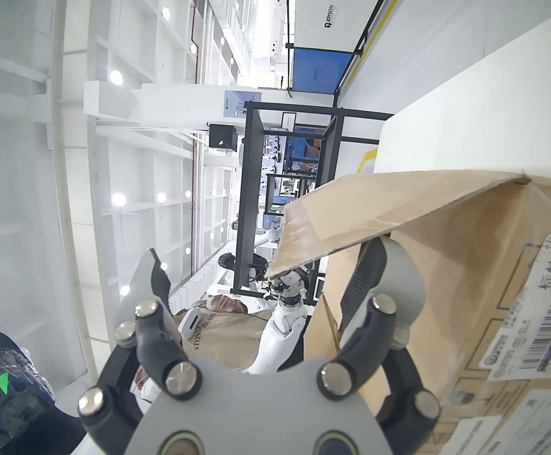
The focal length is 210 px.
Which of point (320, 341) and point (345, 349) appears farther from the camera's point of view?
point (320, 341)

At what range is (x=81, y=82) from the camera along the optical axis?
2712mm

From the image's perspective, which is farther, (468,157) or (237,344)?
(237,344)

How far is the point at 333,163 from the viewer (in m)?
0.788

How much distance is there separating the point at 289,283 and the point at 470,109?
503mm

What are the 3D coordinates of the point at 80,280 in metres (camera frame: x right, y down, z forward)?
(-3.069, 0.844, 3.279)

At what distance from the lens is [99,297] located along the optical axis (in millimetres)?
3336

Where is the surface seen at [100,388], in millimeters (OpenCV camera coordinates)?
(-52, 50, 61)

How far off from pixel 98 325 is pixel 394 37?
18.032 ft

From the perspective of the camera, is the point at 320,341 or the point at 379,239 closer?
the point at 379,239

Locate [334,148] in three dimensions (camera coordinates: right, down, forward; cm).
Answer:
(24.6, -30.2, 77.4)

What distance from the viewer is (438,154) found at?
1.110ft

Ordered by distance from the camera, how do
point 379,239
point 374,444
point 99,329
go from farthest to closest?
point 99,329 → point 379,239 → point 374,444

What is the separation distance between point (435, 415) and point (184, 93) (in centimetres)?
419.8

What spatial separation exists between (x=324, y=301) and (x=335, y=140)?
2.033 feet

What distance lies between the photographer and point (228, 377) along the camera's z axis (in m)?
0.061

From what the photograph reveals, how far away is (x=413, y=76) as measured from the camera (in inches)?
54.46

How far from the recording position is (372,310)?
0.070 meters

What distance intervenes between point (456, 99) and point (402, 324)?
16.36 inches

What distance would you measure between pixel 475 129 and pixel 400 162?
0.211 m

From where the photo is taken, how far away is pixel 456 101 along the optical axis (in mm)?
299

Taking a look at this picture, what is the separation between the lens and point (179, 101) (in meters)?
3.317

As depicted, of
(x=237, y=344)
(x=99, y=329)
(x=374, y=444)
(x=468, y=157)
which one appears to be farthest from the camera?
(x=99, y=329)
